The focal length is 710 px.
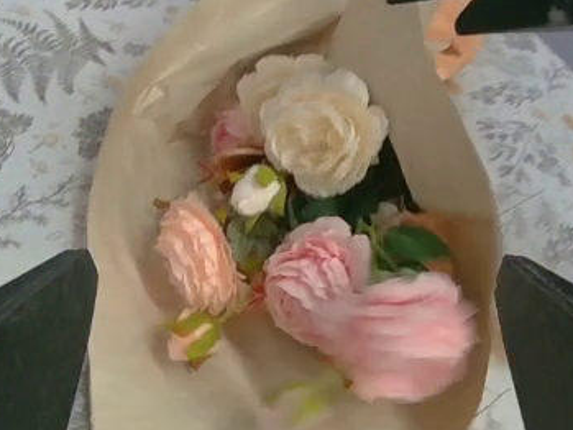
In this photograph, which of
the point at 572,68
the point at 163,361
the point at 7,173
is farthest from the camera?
the point at 572,68

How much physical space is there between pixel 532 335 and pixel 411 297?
9.28 inches

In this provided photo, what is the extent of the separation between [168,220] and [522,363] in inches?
12.14

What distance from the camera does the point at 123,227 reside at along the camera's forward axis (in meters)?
0.463

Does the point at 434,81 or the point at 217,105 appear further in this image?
the point at 217,105

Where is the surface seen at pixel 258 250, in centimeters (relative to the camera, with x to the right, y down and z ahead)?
(-1.6, 2.1, 42.5)

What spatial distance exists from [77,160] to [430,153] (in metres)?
0.241

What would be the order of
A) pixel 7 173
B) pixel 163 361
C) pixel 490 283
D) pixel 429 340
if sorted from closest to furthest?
pixel 429 340 → pixel 490 283 → pixel 163 361 → pixel 7 173

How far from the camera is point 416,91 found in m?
0.394

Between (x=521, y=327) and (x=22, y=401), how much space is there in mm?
89

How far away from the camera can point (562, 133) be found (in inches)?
27.84

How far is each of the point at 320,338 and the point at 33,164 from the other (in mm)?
228

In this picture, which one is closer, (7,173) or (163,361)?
(163,361)

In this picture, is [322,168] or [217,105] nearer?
[322,168]

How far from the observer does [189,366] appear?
0.416 m

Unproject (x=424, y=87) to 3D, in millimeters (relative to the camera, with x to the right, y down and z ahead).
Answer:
(77, -71, 390)

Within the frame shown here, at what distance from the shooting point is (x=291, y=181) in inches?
16.76

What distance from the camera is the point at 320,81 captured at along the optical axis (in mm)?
419

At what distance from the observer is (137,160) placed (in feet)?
1.629

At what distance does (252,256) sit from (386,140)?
0.106 meters

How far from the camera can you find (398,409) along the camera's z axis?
0.442 meters

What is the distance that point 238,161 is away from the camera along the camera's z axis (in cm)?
45.7

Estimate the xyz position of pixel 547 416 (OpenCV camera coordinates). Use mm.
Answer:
(45, 34, 120)
